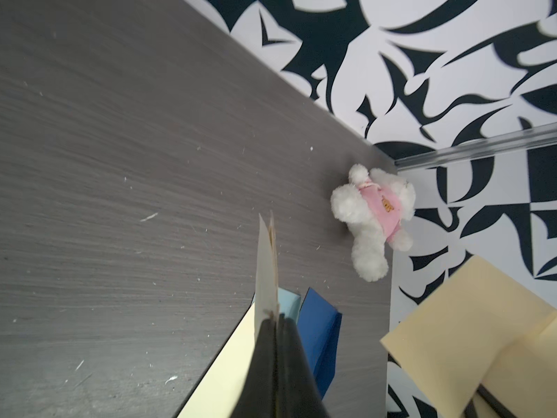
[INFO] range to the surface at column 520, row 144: 0.605 m
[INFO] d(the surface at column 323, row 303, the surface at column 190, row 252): 0.315 m
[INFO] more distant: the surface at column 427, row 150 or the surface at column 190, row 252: the surface at column 427, row 150
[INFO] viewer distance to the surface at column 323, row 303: 0.522 m
